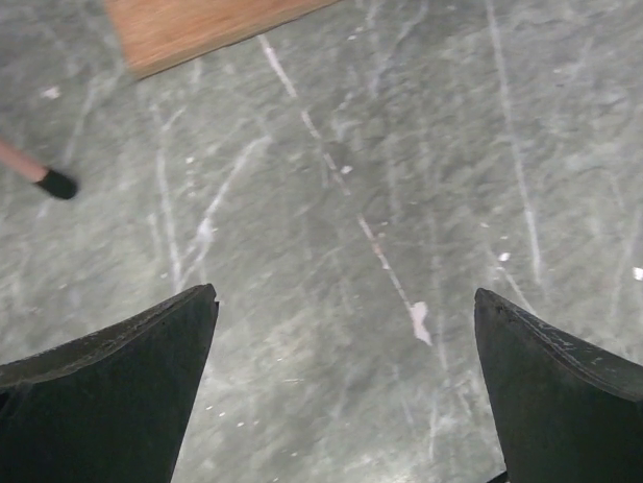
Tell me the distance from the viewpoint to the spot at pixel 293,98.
about 15.0 in
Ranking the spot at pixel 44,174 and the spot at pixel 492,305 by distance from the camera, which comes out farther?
the spot at pixel 44,174
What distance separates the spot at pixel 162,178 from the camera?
about 14.8 in
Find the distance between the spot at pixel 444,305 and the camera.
about 13.2 in
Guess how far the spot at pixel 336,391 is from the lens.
about 13.0 in
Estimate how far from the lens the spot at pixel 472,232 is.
about 13.6 in
